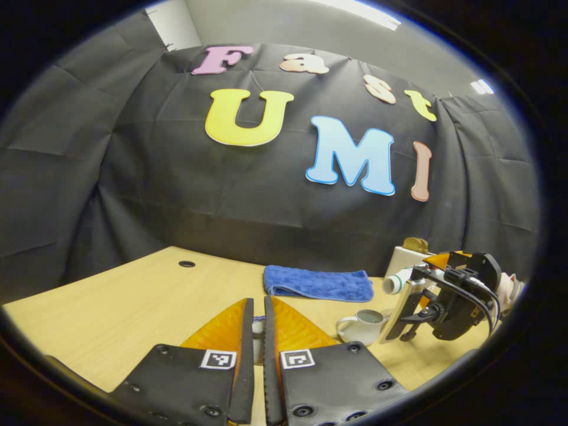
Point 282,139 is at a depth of 0.74 m.
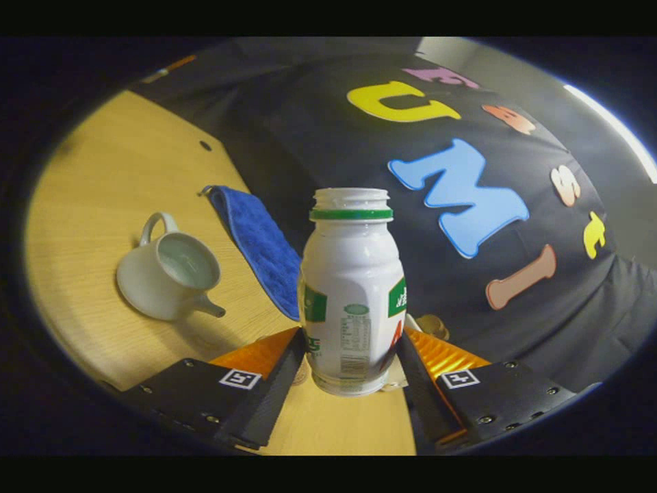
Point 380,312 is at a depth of 0.09 m.
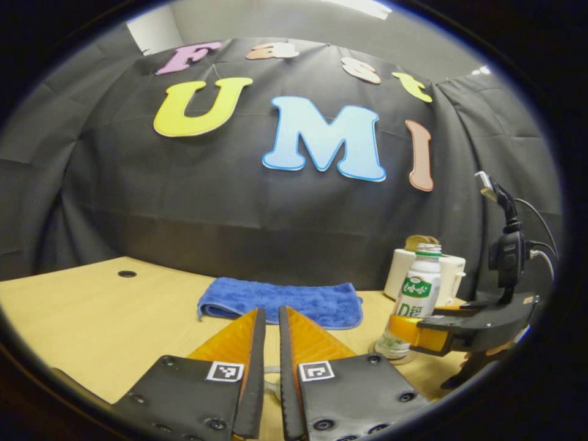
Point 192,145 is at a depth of 0.56 m.
